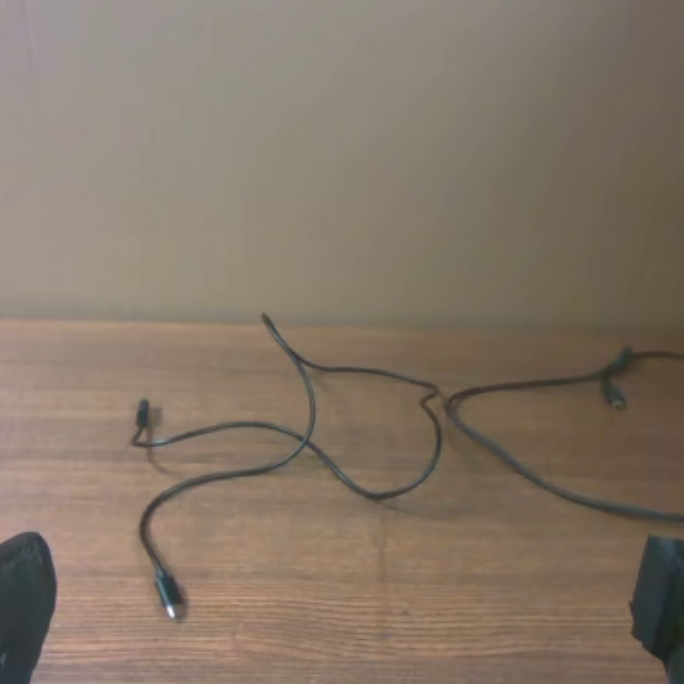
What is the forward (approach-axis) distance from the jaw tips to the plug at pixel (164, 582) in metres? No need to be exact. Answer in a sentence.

Counting only the direction the gripper points, the plug at pixel (164, 582) is ahead of the jaw tips by 0.17 meters.

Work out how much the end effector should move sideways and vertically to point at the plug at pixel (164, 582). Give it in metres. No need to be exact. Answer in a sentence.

Depth aside, aligning with the plug at pixel (164, 582) needs a move of 0.10 meters left and 0.18 meters down.

